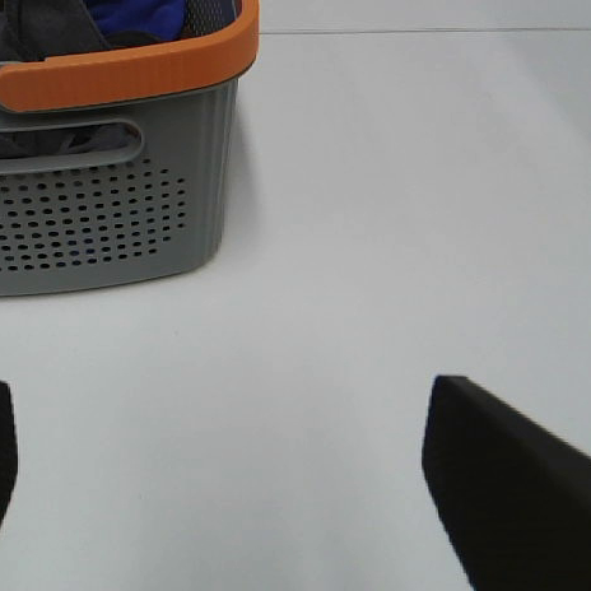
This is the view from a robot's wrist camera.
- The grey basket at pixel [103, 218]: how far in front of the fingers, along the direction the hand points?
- 27.9cm along the approach axis.
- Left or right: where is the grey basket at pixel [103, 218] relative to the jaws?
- Left for the grey basket at pixel [103, 218].
